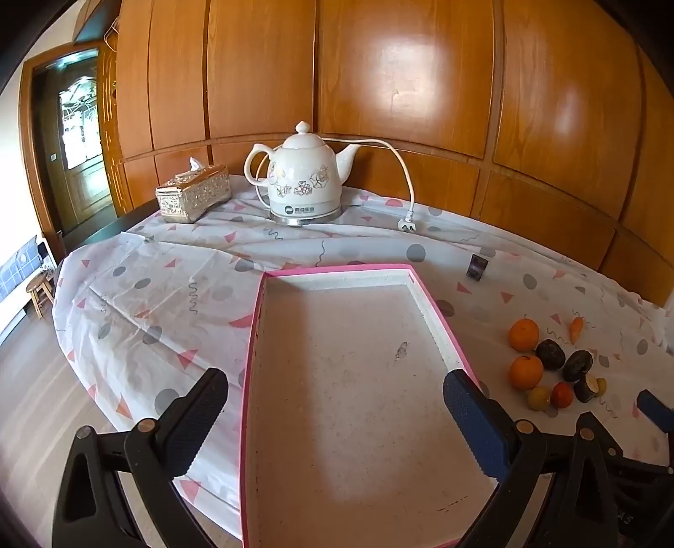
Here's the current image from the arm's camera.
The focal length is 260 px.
Q: What's the depth of point <402, 291> in this frame? Round it.
A: Roughly 0.32 m.
Q: camera to point <180, 259> distance pls
Round it.
A: Roughly 0.39 m.
Q: Quick one: depth of point <397, 450>? Round it.
A: Roughly 0.17 m.
